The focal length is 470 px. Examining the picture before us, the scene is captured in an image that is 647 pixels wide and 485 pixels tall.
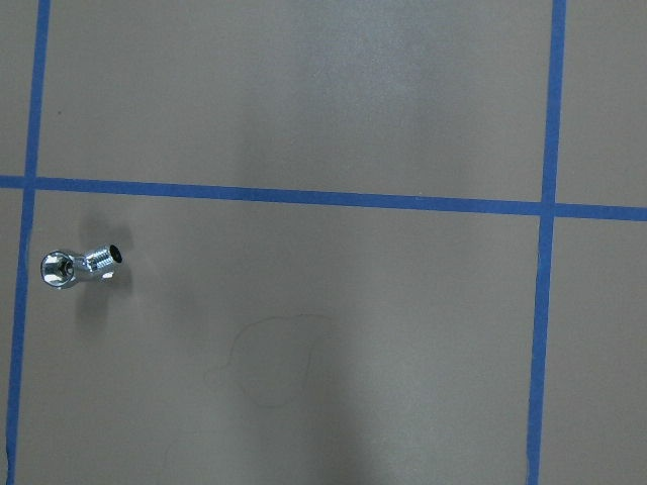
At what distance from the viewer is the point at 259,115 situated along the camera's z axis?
0.36 meters

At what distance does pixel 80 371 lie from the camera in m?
0.37

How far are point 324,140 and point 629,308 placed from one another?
25.9 centimetres

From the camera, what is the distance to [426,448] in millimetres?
351

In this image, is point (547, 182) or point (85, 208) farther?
point (85, 208)

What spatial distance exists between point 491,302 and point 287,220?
16.6 cm

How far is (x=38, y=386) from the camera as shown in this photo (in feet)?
1.22

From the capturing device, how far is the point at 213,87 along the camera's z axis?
0.37 metres

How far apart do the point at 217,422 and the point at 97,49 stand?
0.31 meters

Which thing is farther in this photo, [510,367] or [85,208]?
[85,208]

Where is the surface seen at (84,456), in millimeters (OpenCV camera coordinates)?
(-190, 171, 369)

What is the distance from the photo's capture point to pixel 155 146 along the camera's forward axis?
0.37m

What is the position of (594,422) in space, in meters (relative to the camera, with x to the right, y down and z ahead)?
(0.200, 0.135, 0.343)

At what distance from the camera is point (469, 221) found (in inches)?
13.83

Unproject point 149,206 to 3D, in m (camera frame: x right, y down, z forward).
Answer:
(-0.138, -0.027, 0.368)

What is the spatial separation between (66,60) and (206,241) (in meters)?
0.19

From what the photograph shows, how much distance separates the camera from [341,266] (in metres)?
0.36

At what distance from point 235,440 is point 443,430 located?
0.16m

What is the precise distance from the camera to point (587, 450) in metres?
0.34
